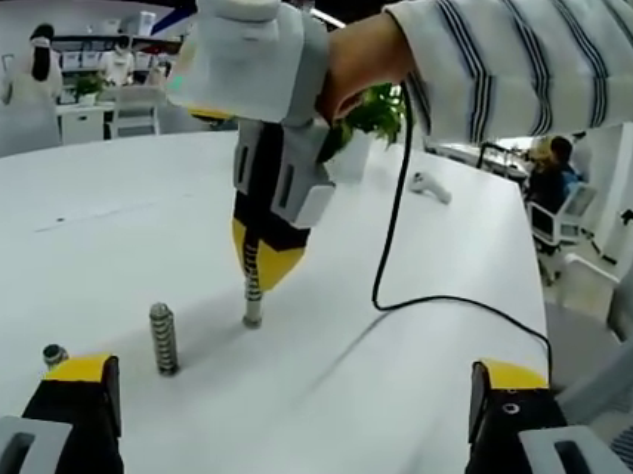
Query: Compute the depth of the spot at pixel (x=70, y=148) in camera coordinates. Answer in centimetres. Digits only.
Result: 69.0
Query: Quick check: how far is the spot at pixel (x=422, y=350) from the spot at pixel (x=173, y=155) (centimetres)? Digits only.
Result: 75.6
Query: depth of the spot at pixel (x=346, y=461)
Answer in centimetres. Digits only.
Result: 15.5
